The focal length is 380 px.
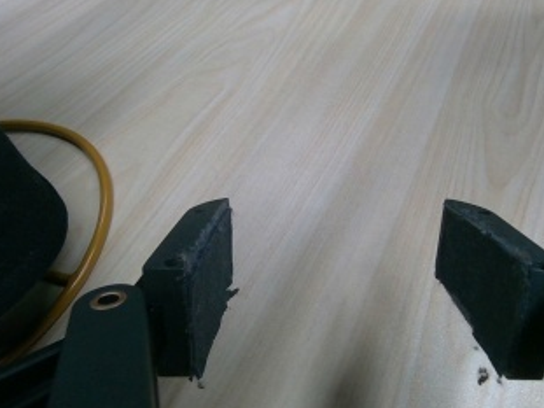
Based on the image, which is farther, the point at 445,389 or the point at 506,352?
the point at 445,389

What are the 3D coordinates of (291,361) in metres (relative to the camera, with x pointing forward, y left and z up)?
(0.137, -0.007, -0.057)

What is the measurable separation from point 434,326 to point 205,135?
0.147m

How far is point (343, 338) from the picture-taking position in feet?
0.455

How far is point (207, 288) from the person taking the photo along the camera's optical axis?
84 millimetres

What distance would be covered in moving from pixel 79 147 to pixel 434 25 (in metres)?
0.237

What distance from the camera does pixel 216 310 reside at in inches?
3.55

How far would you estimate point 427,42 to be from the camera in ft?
0.787

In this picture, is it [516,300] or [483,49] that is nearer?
[516,300]

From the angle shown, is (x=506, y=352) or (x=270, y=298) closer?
(x=506, y=352)

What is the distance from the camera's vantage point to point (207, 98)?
0.750 feet

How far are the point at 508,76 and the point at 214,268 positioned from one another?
0.217 metres

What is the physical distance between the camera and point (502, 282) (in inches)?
2.84

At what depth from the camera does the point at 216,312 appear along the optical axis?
90 millimetres

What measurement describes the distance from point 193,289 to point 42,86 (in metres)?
0.240

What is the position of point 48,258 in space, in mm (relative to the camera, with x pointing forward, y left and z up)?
(128, 72, -17)

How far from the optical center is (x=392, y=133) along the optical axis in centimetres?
19.6

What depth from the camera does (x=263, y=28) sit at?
0.880 ft

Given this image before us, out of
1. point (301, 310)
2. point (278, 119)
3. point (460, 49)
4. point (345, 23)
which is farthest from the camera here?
point (345, 23)

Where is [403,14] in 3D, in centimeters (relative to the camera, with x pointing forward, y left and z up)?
(26.2, -9.4, 13.5)

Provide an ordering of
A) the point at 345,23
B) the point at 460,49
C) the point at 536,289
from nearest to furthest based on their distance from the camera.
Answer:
the point at 536,289
the point at 460,49
the point at 345,23

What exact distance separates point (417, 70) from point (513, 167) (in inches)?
3.35
